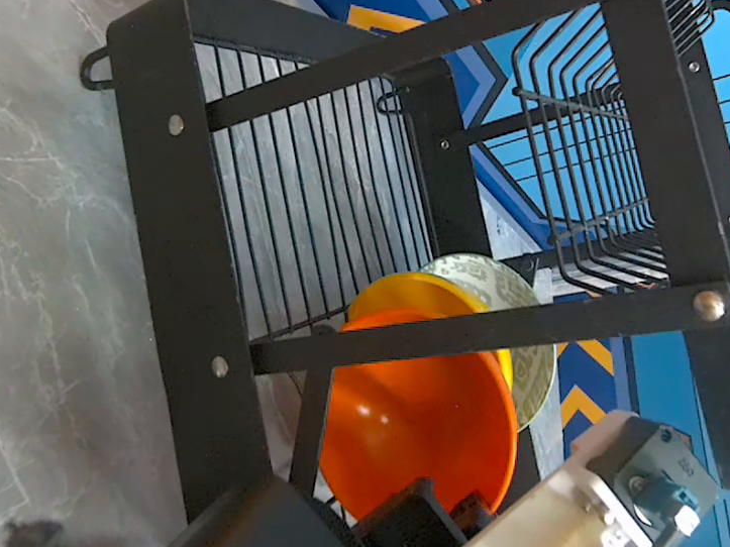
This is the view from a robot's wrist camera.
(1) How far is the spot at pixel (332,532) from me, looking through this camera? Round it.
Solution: about 8 inches
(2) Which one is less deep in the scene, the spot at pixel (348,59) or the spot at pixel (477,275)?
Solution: the spot at pixel (348,59)
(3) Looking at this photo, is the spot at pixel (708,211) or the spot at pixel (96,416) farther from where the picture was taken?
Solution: the spot at pixel (96,416)
